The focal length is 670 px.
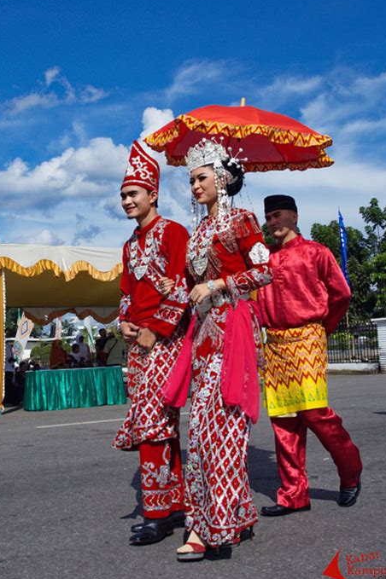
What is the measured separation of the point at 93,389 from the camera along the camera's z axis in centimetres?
1379

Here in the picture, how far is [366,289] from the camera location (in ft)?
114

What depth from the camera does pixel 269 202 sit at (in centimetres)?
430

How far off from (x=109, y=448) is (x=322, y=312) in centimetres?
360

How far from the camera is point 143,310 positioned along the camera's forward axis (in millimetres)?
3808

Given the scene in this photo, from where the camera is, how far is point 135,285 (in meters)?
3.90

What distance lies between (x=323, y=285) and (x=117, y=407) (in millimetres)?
9580

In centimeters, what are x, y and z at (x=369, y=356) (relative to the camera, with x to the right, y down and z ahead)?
(544, 205, 2063)

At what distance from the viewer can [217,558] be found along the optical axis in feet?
10.5

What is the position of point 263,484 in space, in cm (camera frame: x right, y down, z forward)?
(50, 140, 478)

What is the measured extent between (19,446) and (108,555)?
180 inches

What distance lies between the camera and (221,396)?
3294 mm

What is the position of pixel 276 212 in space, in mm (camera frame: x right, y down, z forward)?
(531, -491, 4275)

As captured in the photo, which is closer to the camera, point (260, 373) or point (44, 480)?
point (260, 373)

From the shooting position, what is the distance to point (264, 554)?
320 cm

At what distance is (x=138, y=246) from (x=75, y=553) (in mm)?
1681

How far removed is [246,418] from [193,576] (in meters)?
0.79

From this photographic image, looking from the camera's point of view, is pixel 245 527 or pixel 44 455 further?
pixel 44 455

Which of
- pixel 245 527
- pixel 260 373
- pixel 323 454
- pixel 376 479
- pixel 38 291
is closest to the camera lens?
pixel 245 527

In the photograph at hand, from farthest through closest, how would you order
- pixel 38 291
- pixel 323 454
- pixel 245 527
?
pixel 38 291
pixel 323 454
pixel 245 527

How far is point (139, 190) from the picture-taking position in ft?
12.8

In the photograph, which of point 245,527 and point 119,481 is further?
point 119,481

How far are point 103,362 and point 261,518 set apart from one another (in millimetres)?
13104
